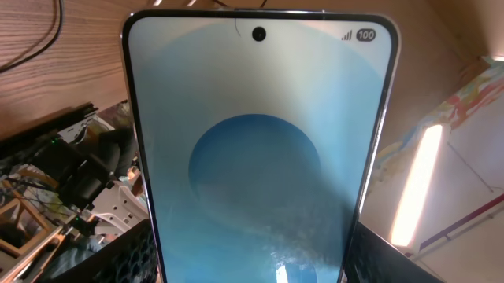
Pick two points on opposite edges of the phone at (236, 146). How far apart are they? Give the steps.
Physical span ≈ 7.0 cm
Endpoints: (138, 146), (376, 146)
Span in pixels = 376 - 138 = 238 px
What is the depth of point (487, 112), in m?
2.526
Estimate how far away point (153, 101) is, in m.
0.070
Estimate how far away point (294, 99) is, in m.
0.071
